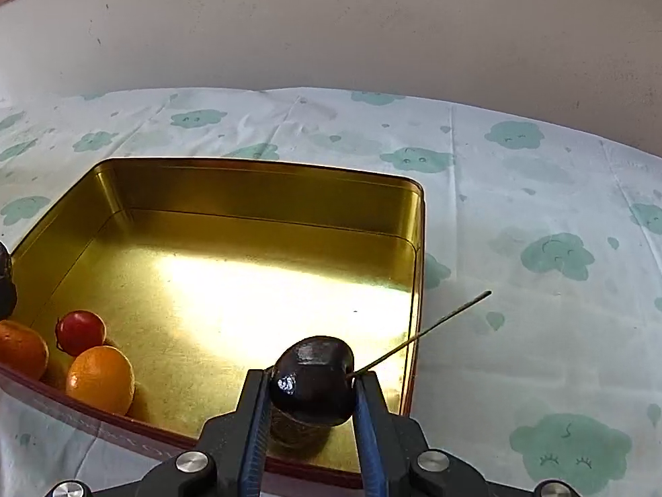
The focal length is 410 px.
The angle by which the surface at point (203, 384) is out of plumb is 90 deg.
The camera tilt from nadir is 47 deg.
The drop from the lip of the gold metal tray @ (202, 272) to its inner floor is 4.5 centimetres.
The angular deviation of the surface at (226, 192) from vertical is 2 deg.
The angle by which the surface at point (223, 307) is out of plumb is 90 deg.
